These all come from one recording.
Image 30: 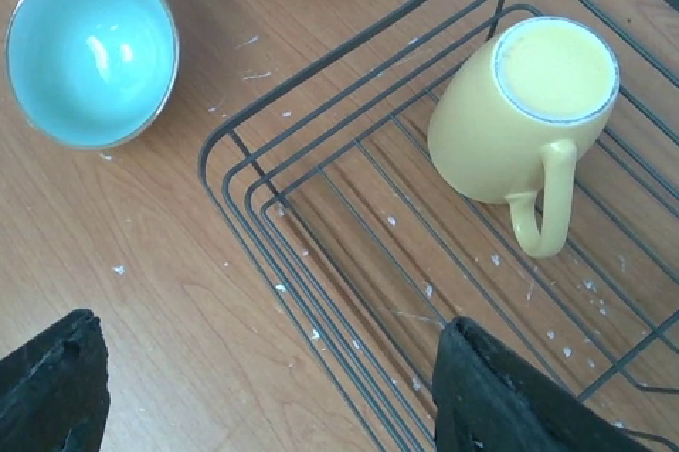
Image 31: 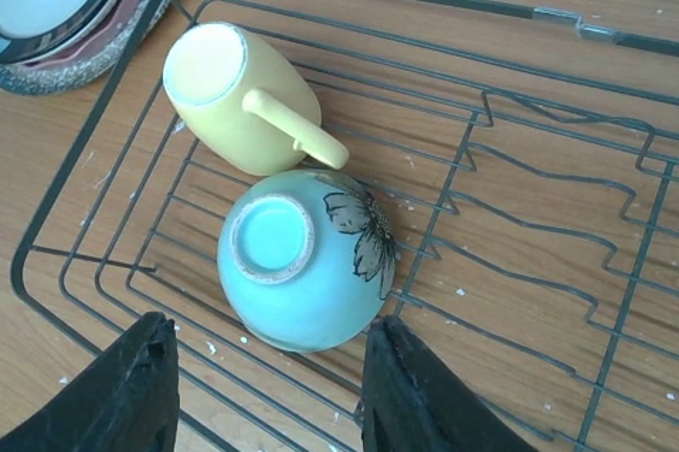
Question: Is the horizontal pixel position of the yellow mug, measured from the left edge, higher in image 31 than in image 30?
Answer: no

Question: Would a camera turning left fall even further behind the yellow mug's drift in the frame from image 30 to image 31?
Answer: no

